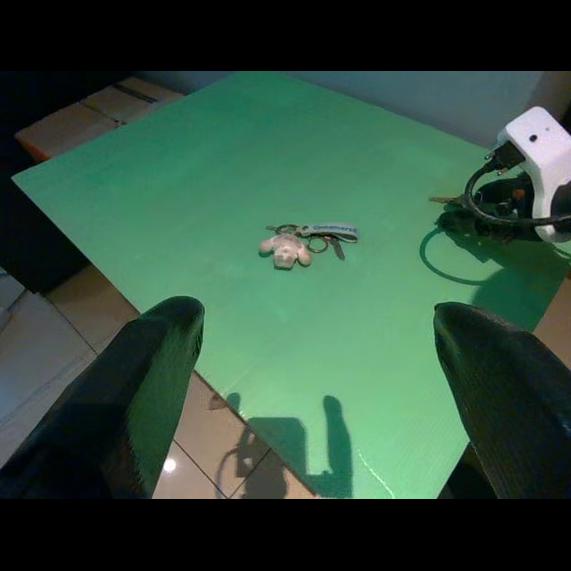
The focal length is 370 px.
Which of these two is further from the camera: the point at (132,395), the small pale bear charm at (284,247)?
the small pale bear charm at (284,247)
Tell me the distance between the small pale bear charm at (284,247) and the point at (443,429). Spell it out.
twenty centimetres
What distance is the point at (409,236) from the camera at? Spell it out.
thirty-eight centimetres
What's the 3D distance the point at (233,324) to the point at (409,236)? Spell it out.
twenty centimetres
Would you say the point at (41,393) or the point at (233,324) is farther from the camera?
the point at (41,393)
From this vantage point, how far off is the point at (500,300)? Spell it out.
thirty-three centimetres
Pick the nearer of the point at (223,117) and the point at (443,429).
the point at (443,429)
